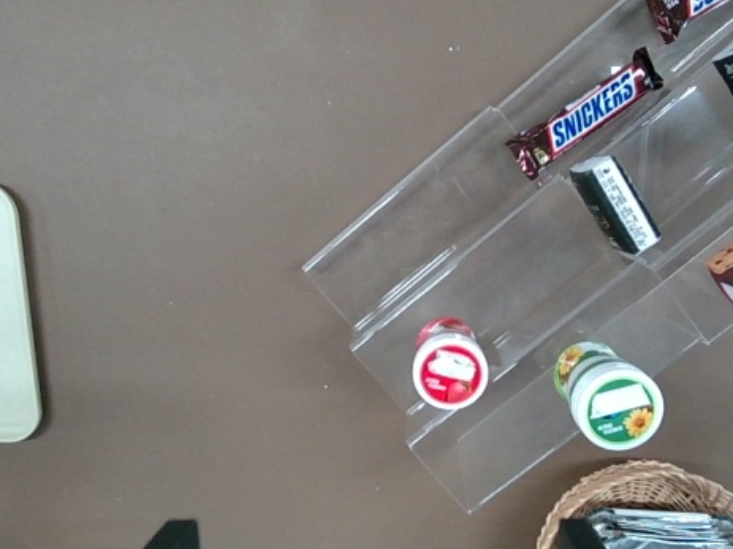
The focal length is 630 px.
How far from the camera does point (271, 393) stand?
0.614 meters

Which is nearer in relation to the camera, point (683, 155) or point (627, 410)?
point (627, 410)

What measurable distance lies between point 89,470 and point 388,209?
0.393m

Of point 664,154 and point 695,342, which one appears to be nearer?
point 695,342

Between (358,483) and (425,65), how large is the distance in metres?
0.401

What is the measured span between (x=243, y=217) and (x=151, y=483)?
0.930 ft

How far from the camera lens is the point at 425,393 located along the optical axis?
40.4cm

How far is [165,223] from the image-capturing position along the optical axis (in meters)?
0.597

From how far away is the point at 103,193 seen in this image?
59.7 cm

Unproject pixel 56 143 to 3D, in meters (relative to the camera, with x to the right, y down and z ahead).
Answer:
(-0.272, -0.115, 0.593)

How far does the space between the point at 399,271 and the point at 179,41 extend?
0.274 metres

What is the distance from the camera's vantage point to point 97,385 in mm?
626

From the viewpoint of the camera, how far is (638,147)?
55.0 centimetres

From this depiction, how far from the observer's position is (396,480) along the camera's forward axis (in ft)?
2.024

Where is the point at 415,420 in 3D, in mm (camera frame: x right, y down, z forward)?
(46, 137, 582)

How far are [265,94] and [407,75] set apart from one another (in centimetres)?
12.6

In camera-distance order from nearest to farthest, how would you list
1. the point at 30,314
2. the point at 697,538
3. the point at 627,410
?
the point at 627,410, the point at 697,538, the point at 30,314

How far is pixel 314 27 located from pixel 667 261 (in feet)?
1.158

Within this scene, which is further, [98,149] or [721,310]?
[98,149]

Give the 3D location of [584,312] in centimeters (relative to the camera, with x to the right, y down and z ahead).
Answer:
(18.6, 3.2, 52.0)

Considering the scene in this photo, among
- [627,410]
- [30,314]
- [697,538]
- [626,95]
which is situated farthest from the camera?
[30,314]

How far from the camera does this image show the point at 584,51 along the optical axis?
0.544 meters

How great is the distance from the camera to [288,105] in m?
0.572
